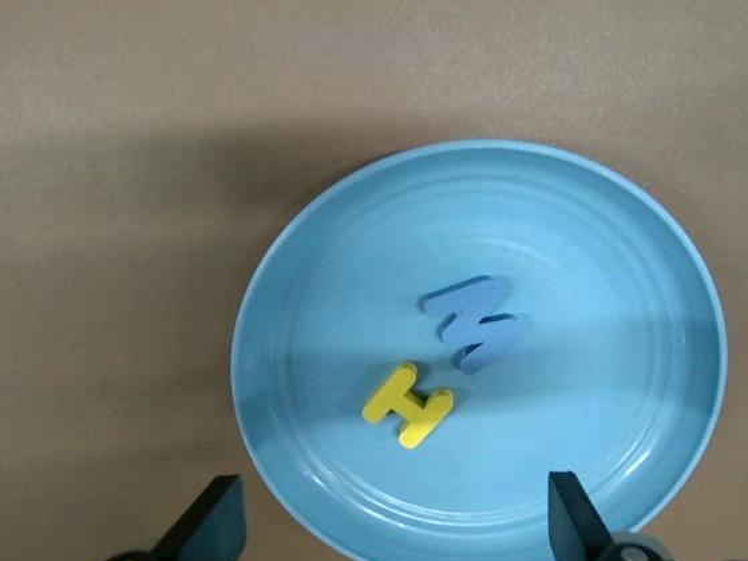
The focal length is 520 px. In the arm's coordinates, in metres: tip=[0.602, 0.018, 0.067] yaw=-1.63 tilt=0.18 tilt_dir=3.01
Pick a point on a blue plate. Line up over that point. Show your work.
Blue plate: at (308, 289)
Spot straight below the gripper: (405, 389)
Offset right in the picture ≈ -0.039 m
Offset up in the picture ≈ 0.045 m
Picture right, in the arm's axes = (cos(yaw), sin(yaw)) = (cos(-1.63), sin(-1.63)) = (-0.059, -0.998)
Picture up, in the arm's axes = (-sin(yaw), cos(yaw)) = (0.998, -0.059)
Move = offset right × picture right + offset up × picture up = -0.039 × (-0.059, -0.998) + 0.045 × (0.998, -0.059) = (0.047, 0.036) m
Goal = tip + move = (0.602, 0.018) + (0.047, 0.036) = (0.649, 0.054) m
Length of the move = √(0.047² + 0.036²) = 0.059 m
Lined up already (within 0.02 m)? 0.059 ≥ 0.02, so no
